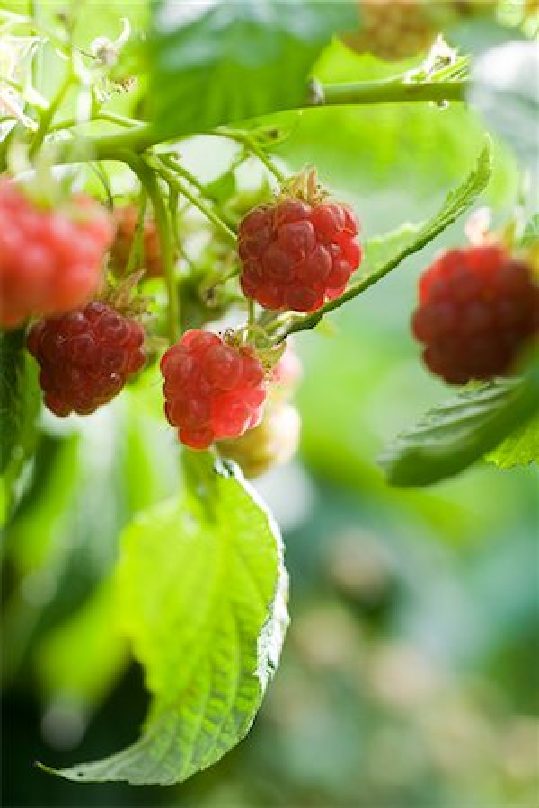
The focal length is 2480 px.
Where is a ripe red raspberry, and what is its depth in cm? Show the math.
Location: (297, 254)
Edges: (241, 277), (356, 228)
Size in the image = sqrt((356 - 241)^2 + (277 - 228)^2) = 125 px
Real size ≈ 1.8 cm
Depth = focal length * real size / size in the image = 2480 * 1.8 / 125 = 35.7 cm
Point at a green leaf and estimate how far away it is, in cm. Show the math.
Location: (196, 625)
Edges: (167, 783), (229, 474)
Size in the image = sqrt((229 - 167)^2 + (783 - 474)^2) = 315 px
Real size ≈ 5.4 cm
Depth = focal length * real size / size in the image = 2480 * 5.4 / 315 = 42.5 cm
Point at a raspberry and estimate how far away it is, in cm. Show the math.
Location: (211, 388)
Edges: (194, 329), (225, 437)
Size in the image = sqrt((225 - 194)^2 + (437 - 329)^2) = 112 px
Real size ≈ 1.7 cm
Depth = focal length * real size / size in the image = 2480 * 1.7 / 112 = 37.6 cm
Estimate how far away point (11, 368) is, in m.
0.384
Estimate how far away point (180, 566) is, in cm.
47.3
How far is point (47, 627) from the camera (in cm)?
57.1
